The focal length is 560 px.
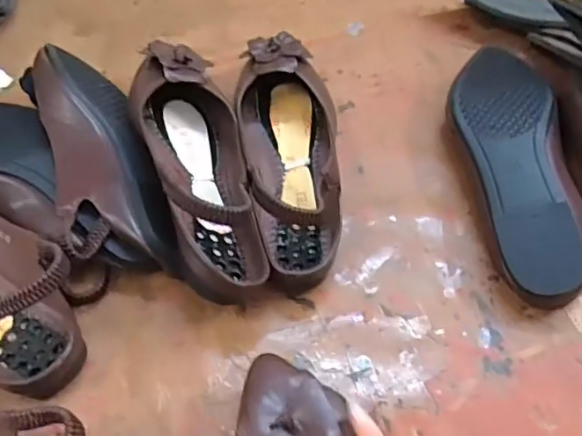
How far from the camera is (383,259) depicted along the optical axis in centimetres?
43.8

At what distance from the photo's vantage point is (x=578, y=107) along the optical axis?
468 mm

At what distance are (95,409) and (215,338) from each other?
9.0cm

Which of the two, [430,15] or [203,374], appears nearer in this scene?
[203,374]

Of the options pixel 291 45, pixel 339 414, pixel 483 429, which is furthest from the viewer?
pixel 291 45

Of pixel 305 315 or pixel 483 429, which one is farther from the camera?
pixel 305 315

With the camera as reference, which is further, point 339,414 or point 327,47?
point 327,47

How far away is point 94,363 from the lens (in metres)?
0.384

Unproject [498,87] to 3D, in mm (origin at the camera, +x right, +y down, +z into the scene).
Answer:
(181, -114, 487)

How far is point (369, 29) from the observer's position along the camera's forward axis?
61.8 cm

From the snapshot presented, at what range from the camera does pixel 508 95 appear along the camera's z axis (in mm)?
477

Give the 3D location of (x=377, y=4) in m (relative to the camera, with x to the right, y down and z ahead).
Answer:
(0.100, -0.248, 0.648)

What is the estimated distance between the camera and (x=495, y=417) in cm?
36.4

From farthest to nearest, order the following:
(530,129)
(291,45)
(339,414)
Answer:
(291,45) → (530,129) → (339,414)

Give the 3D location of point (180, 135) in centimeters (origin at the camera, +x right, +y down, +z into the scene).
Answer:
(-9.6, -7.1, 48.2)

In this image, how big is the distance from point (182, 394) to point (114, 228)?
12.7 cm

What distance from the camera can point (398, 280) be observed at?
42.6cm

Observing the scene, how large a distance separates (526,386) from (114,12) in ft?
1.869

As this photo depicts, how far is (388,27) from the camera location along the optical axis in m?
0.616

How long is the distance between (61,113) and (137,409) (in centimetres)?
24.2

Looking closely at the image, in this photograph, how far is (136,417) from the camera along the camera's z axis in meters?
0.362

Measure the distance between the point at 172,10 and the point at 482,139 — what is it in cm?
39.5

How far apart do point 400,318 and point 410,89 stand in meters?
0.246
